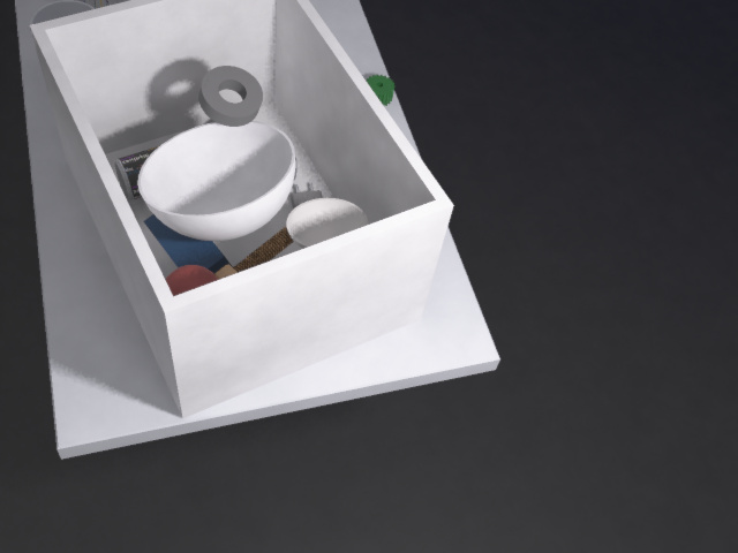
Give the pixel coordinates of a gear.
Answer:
(382,88)

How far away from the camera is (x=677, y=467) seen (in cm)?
189.7

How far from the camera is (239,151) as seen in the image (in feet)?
3.443

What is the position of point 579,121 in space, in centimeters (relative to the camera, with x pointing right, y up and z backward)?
(57.0, 42.0, -243.8)

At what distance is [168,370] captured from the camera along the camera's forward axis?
928mm

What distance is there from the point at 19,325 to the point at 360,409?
2.471ft

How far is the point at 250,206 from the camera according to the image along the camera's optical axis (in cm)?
91.9

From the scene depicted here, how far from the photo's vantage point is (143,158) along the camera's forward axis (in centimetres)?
109.7

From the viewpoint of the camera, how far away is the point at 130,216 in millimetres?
846

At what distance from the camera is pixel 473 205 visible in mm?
2238

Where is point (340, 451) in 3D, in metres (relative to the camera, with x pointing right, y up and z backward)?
(-0.058, -0.358, -1.843)

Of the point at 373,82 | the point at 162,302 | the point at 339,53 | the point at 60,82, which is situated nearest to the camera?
the point at 162,302

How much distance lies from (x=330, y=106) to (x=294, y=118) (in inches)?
5.51

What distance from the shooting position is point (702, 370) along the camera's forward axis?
6.682 feet

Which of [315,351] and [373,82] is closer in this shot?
[315,351]

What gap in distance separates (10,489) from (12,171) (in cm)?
80.3

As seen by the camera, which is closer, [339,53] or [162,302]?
[162,302]

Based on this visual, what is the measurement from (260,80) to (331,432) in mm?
892

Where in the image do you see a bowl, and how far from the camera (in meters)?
(219,180), 1.052 meters
